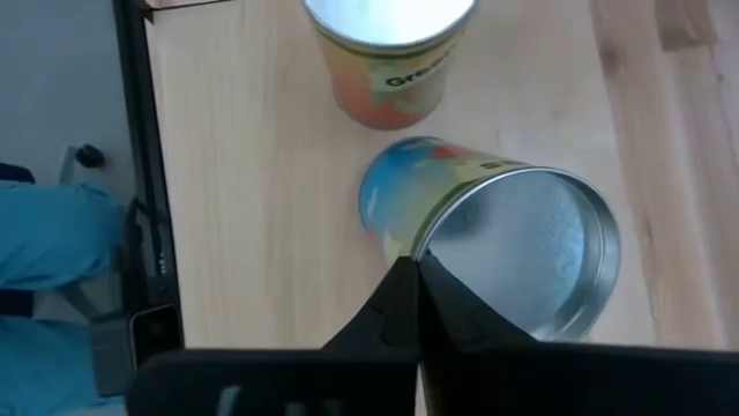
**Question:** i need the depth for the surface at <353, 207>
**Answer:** 9.6 inches

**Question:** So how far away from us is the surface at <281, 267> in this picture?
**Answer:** 9.6 inches

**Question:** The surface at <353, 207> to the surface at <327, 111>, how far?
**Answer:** 2.6 inches

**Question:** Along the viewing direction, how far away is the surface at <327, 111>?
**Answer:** 9.7 inches

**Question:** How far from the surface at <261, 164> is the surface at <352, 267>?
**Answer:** 3.6 inches

